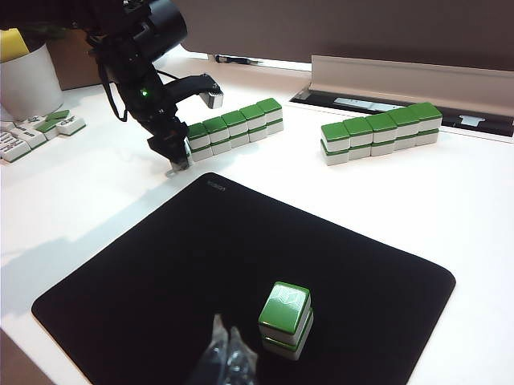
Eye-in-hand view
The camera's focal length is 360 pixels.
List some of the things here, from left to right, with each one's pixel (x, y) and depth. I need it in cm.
1. white bucket: [30, 86]; 76.2 cm
2. black mat: [141, 310]; 38.1 cm
3. black pen: [219, 58]; 94.0 cm

